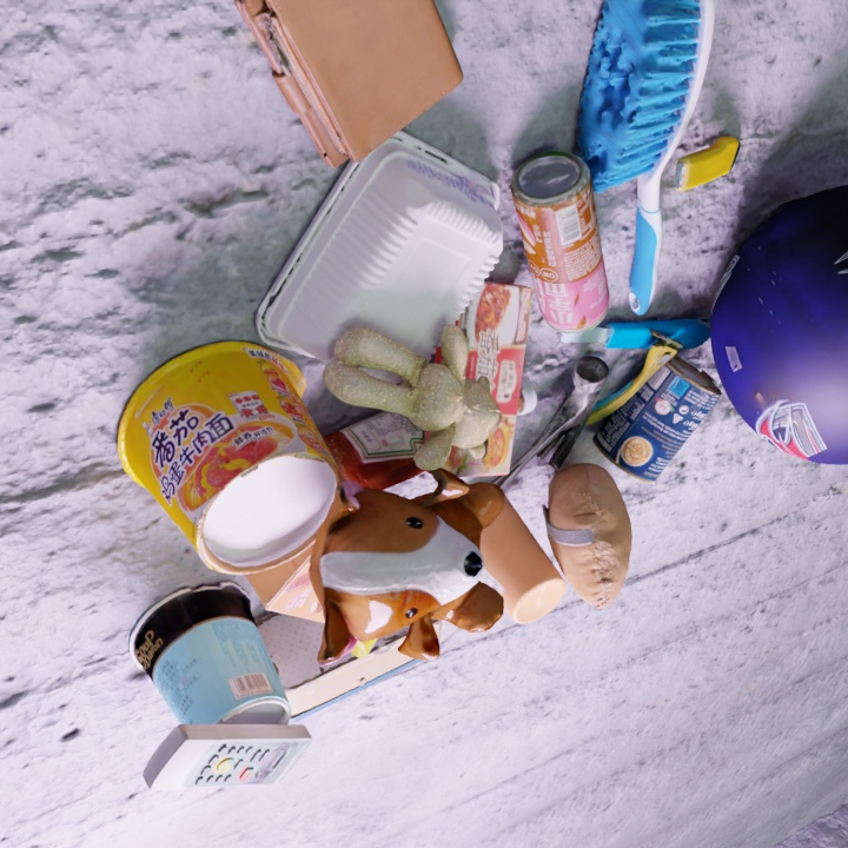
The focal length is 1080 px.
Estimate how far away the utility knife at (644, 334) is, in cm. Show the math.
Opposite edges: (560, 336), (709, 333)
True size parallel to the image plane ~ 13.7 cm
Apparent size = sqrt((709 - 560)**2 + (336 - 333)**2) = 149 px
Depth = focal length * true size / apparent size = 1080 * 13.7 / 149 = 99.3 cm
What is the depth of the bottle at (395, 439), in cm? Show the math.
Opposite edges: (326, 438), (531, 405)
True size parallel to the image plane ~ 17.0 cm
Apparent size = sqrt((531 - 326)**2 + (438 - 405)**2) = 208 px
Depth = focal length * true size / apparent size = 1080 * 17.0 / 208 = 88.3 cm
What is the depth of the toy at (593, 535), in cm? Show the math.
Opposite edges: (570, 465), (607, 605)
True size parallel to the image plane ~ 14.3 cm
Apparent size = sqrt((607 - 570)**2 + (605 - 465)**2) = 145 px
Depth = focal length * true size / apparent size = 1080 * 14.3 / 145 = 106.5 cm
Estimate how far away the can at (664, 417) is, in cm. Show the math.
Opposite edges: (696, 368), (616, 466)
True size parallel to the image plane ~ 12.2 cm
Apparent size = sqrt((696 - 616)**2 + (466 - 368)**2) = 127 px
Depth = focal length * true size / apparent size = 1080 * 12.2 / 127 = 103.7 cm
